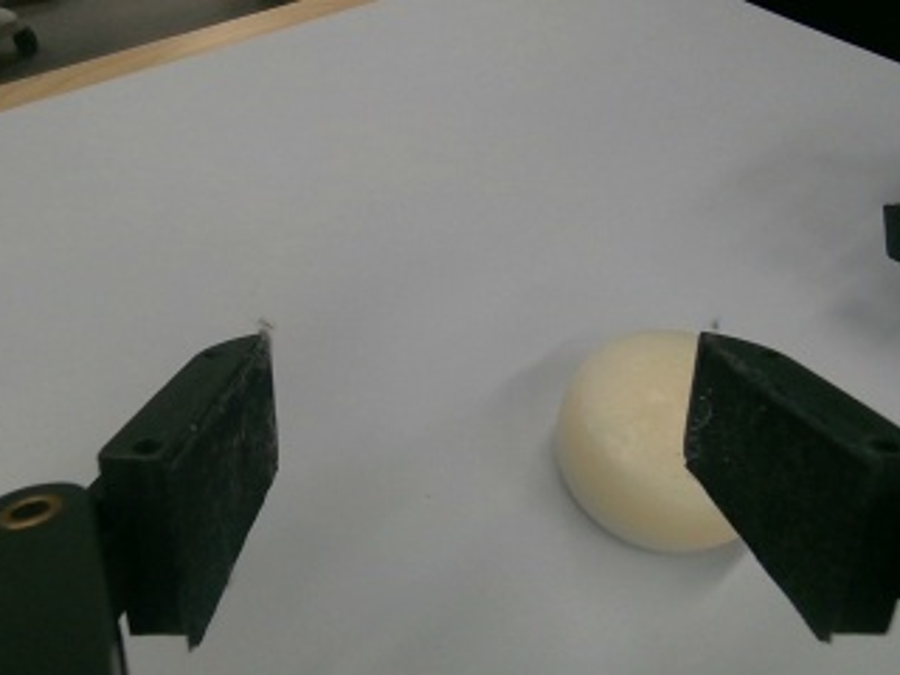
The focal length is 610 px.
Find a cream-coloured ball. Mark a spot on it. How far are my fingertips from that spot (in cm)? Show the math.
Where the fingertips would meet: at (471, 378), depth ~ 11.4 cm
Cream-coloured ball: at (631, 485), depth ~ 16.7 cm
Forward = object depth - fingertip depth = 16.7 - 11.4 = 5.3 cm
Right of the fingertips ~ 4.8 cm
Down from the fingertips ~ 3.3 cm
Total distance = sqrt(forward**2 + right**2 + down**2) = sqrt(5.3**2 + 4.8**2 + 3.3**2) = 7.9 cm
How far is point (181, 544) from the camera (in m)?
0.068
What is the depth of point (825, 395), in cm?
7.9
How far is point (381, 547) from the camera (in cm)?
18.5
